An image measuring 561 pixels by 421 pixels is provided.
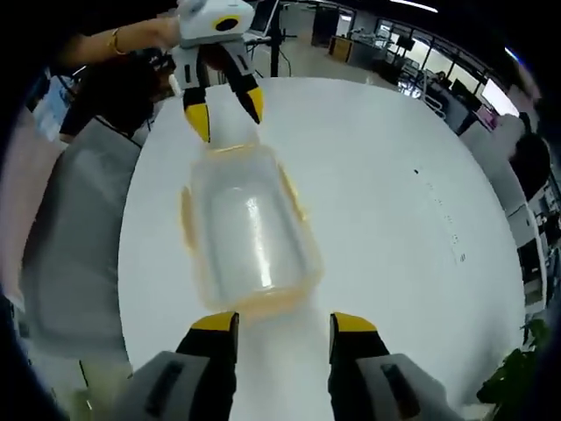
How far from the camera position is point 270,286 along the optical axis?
0.211 meters

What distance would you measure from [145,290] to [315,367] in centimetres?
24.2

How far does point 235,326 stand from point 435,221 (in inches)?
14.57

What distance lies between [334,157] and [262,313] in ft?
0.912

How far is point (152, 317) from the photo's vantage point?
0.584 feet

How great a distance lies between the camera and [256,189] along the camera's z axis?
27.0 cm

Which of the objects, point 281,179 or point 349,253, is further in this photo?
point 281,179

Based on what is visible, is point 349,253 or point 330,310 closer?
point 330,310

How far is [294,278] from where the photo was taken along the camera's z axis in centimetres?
21.6

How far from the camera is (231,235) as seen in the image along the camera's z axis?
23.6cm

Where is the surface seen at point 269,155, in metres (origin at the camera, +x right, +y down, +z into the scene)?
(-0.022, -0.121, 0.302)

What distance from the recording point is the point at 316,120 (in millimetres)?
361

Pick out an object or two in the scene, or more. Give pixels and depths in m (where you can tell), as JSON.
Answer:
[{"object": "container", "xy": [247, 229], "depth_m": 0.241}, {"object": "yellow latch", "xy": [187, 220], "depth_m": 0.242}, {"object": "grey chair", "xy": [75, 237]}]

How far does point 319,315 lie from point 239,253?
12.4cm

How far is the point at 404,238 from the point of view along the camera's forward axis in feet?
0.809

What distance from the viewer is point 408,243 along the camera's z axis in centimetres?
24.3

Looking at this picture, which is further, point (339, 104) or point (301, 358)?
point (339, 104)

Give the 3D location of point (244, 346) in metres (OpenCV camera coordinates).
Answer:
(-0.044, 0.139, 0.177)
